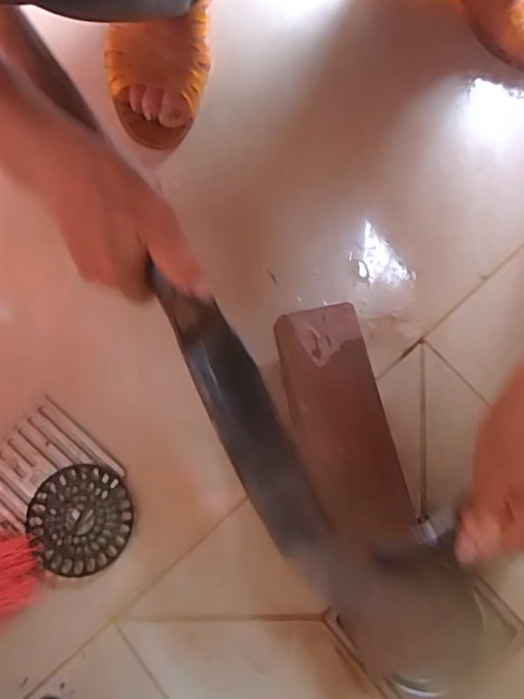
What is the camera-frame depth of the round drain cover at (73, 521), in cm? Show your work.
Edge pixels: (79, 462), (79, 578)
Real size across the line of sight ≈ 8.2 cm
Size in pixels = 578 − 462 = 116 px
Focal length ≈ 550 px
Distance = focal length × real size ÷ size in pixels = 550 × 8.2 ÷ 116 = 38.9 cm
